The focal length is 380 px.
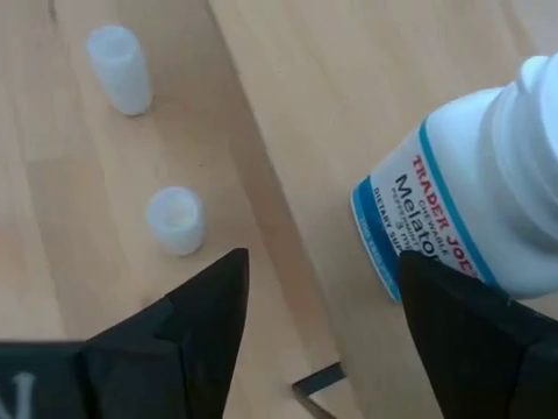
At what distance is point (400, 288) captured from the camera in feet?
0.34

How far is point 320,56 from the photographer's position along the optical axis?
161 millimetres

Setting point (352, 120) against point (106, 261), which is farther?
point (106, 261)

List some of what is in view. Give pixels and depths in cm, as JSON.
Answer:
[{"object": "white bottle", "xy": [523, 186], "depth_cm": 7.7}]

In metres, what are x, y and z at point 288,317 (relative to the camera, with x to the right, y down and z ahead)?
(0.007, 0.077, 0.270)

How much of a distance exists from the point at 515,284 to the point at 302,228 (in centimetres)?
6.9

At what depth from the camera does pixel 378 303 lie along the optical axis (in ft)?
0.44

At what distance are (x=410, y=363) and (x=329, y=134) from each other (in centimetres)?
8.9

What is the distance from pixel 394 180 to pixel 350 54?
0.08m

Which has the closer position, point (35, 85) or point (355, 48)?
point (355, 48)

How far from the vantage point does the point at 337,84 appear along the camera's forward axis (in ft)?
0.52

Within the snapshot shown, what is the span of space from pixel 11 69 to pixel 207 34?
0.15m

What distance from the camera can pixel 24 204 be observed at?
26.2cm

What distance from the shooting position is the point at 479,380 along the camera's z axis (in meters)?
0.07

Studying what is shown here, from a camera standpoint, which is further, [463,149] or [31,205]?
[31,205]

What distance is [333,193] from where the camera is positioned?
0.468 ft

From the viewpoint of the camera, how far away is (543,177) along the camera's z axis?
0.07 meters

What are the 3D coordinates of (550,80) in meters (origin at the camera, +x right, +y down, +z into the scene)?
(0.055, -0.026, 0.075)
